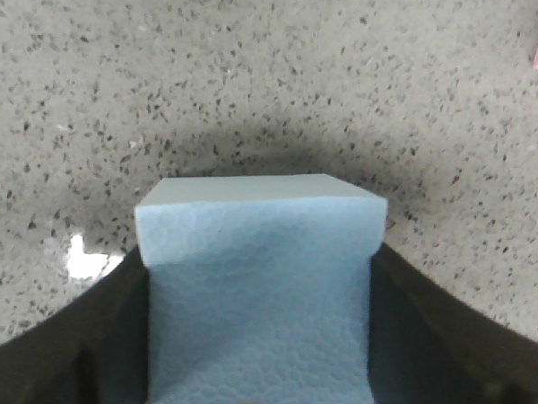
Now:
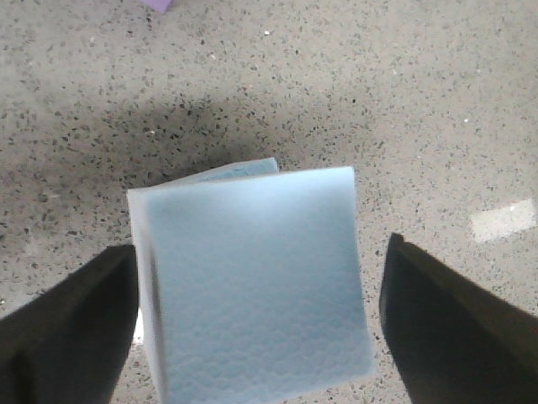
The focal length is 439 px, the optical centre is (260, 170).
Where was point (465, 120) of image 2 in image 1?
out of view
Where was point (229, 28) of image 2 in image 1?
out of view
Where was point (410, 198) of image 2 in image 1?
out of view
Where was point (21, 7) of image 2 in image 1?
out of view
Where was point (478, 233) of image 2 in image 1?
out of view
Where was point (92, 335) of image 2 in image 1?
on the gripper
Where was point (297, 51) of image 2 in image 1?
out of view
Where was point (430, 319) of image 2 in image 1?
on the gripper
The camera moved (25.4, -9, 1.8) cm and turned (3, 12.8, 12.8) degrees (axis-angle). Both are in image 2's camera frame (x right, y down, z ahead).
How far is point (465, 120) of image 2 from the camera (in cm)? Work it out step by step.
Match in image 1: out of view, so can't triangulate
Estimated depth ≈ 29.5 cm
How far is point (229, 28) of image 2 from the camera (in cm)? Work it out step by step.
Match in image 1: out of view, so can't triangulate
Estimated depth ≈ 24.3 cm
